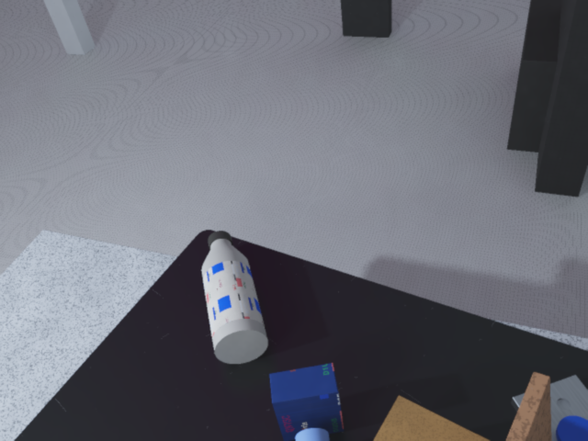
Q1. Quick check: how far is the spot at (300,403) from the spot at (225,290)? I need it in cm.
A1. about 16.6 centimetres

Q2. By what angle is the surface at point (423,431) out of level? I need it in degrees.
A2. about 0°

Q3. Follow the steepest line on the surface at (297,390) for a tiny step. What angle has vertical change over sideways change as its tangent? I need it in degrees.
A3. about 0°

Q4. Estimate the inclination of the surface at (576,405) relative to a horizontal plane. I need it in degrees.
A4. about 0°

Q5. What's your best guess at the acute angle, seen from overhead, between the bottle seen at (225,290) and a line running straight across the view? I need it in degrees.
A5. about 76°

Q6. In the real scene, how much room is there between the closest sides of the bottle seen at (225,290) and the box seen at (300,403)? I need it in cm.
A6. about 6.9 centimetres

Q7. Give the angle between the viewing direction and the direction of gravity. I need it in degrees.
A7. about 47°

